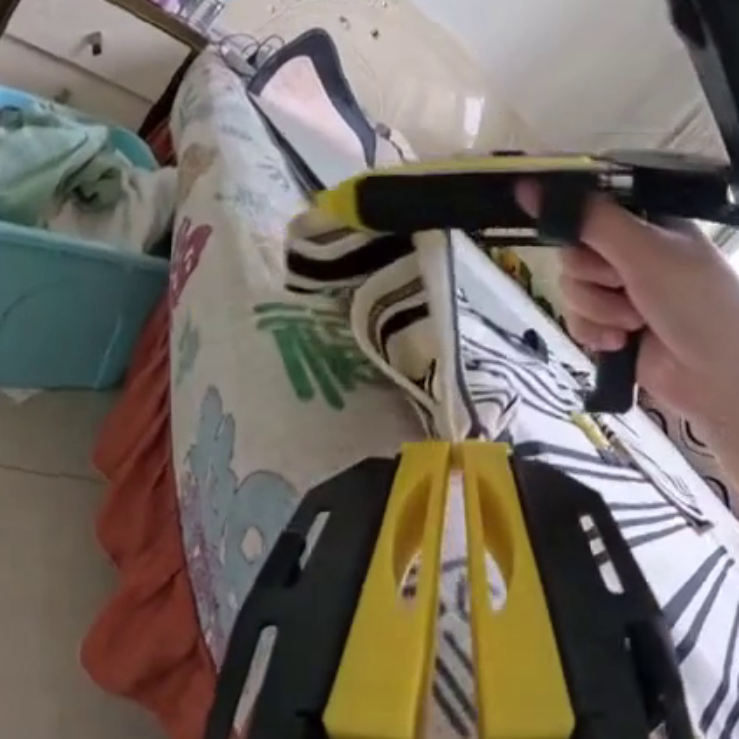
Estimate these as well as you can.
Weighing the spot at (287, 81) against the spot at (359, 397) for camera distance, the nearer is the spot at (359, 397).
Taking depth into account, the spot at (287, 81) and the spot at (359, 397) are 1.27m apart.
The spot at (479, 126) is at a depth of 2.22m.
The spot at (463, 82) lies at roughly 2.06m from the camera.
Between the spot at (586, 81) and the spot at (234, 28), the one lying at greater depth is the spot at (586, 81).
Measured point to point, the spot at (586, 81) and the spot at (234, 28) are 1.78m apart.
